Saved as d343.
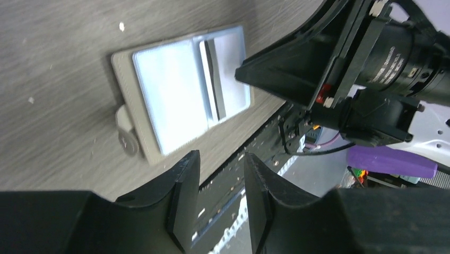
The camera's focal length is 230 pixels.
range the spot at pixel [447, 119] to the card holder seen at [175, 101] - 14.5 inches
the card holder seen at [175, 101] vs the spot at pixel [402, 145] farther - the spot at pixel [402, 145]
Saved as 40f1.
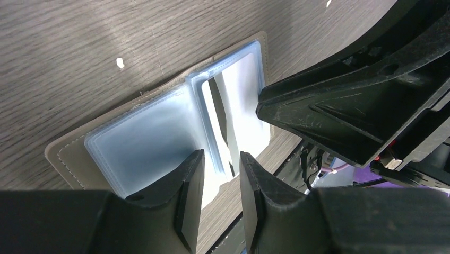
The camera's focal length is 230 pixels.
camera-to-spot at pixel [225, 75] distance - 6.1 inches
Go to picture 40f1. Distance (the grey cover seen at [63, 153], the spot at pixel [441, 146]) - 14.5 inches
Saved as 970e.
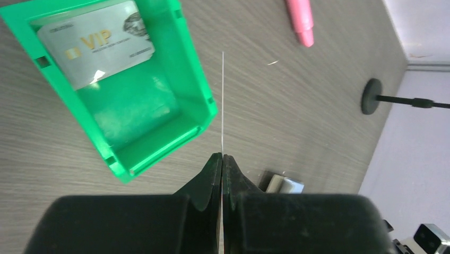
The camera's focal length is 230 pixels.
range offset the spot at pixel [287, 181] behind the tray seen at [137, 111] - 8.0 inches
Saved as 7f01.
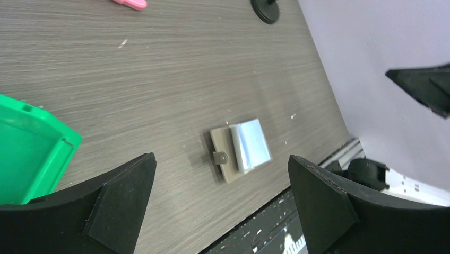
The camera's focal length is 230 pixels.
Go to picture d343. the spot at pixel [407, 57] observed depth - 7.2 inches
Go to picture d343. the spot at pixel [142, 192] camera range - 3.2 inches
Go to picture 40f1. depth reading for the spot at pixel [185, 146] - 5.7 inches
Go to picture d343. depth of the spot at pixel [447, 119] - 12.3 inches
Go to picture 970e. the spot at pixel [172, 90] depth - 11.7 inches
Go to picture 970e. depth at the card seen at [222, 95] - 13.9 inches
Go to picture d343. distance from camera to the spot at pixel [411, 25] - 7.5 inches
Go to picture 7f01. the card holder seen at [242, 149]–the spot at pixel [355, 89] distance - 21.9 inches
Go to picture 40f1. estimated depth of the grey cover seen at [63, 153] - 4.1 inches
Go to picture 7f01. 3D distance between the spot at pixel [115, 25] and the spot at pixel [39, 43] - 4.5 inches
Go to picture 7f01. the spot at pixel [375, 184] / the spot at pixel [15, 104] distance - 24.7 inches
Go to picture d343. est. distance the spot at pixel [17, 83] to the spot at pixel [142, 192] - 5.0 inches
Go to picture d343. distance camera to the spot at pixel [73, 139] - 6.8 inches
